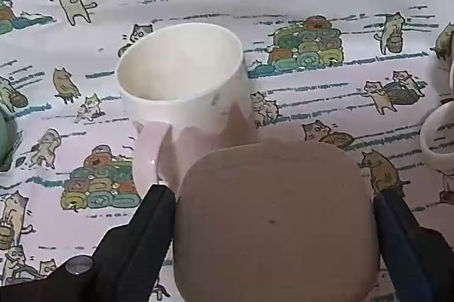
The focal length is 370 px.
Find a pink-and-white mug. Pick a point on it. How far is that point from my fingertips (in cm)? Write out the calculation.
Where the fingertips would meet: at (270, 193), depth ≈ 13.1 cm
Pink-and-white mug: at (183, 84), depth ≈ 25.7 cm
Forward = object depth − fingertip depth = 25.7 − 13.1 = 12.6 cm
Right of the fingertips ≈ -6.1 cm
Down from the fingertips ≈ -4.4 cm
Straight-line distance = √(forward² + right² + down²) = √(12.6² + (-6.1)² + (-4.4)²) = 14.7 cm
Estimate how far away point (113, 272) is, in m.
0.073
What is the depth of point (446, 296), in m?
0.065
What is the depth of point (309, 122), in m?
0.302
